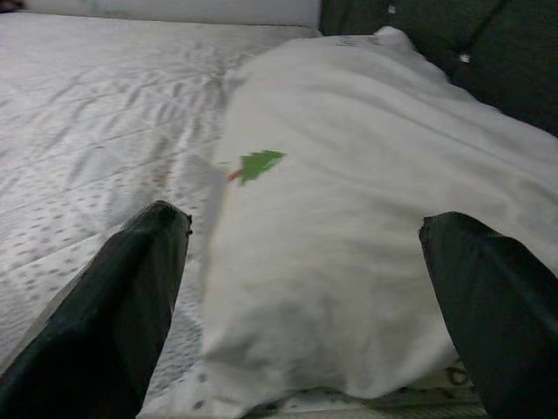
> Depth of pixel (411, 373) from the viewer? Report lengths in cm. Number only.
23.9
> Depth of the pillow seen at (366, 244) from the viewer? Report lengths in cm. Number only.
24.1
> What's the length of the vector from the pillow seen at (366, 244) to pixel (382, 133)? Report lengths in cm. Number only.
9.9
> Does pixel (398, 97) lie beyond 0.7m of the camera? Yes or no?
no
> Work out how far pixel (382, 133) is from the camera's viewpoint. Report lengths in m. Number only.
0.288
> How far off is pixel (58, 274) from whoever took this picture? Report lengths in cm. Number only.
36.6
